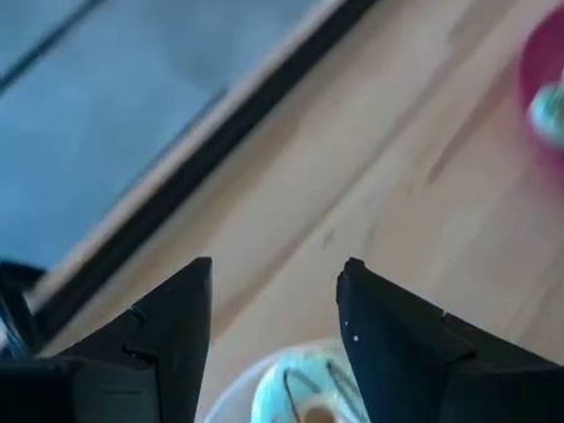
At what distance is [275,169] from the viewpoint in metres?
0.342

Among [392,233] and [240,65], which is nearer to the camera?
[392,233]

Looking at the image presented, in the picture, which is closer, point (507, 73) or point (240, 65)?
point (507, 73)

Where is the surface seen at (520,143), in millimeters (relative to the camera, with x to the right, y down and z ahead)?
(186, -53, 333)

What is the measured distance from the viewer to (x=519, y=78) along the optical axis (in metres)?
0.328

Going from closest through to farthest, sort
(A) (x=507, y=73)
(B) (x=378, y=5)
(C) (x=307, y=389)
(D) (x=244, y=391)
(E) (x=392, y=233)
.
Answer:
(C) (x=307, y=389) → (D) (x=244, y=391) → (E) (x=392, y=233) → (A) (x=507, y=73) → (B) (x=378, y=5)

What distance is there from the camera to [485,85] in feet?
1.160

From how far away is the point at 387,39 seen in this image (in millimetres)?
379

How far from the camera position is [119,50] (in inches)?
58.81

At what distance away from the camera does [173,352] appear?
0.212ft

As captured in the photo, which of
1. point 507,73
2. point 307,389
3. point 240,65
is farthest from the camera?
point 240,65

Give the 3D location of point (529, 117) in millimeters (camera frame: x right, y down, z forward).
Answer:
(183, -70, 316)

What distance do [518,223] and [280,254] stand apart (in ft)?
0.576

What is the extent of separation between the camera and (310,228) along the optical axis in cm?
32.1

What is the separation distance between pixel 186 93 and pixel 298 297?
48.89 inches

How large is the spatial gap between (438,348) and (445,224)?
26.8 cm

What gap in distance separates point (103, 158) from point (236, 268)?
119.1 centimetres

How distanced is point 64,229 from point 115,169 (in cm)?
25.5

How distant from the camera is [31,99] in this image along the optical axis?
1447 millimetres

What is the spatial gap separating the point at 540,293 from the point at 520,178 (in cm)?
8.7

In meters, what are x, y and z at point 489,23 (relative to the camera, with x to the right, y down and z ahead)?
(0.184, -0.168, 0.375)

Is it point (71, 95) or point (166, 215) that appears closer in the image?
point (166, 215)

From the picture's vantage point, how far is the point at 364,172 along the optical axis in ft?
1.099
